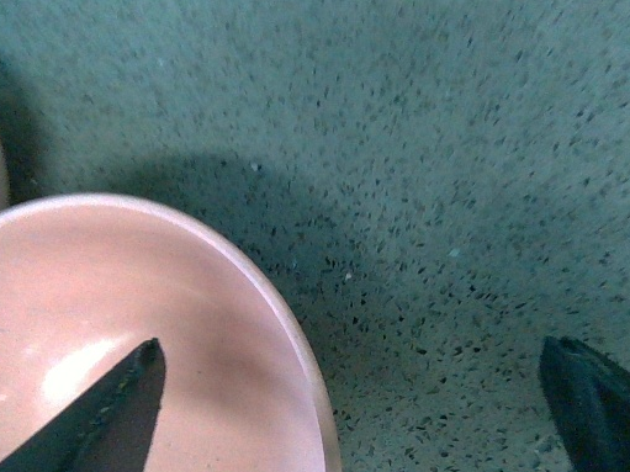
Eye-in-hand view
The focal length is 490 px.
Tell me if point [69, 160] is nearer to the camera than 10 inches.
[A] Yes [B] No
A
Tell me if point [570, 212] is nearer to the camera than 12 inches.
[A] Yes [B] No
A
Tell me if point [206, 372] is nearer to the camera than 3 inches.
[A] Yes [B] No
B
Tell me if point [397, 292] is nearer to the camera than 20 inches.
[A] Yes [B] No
A
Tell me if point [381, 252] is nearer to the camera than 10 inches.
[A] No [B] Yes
B
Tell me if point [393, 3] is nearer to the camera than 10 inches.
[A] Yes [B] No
A
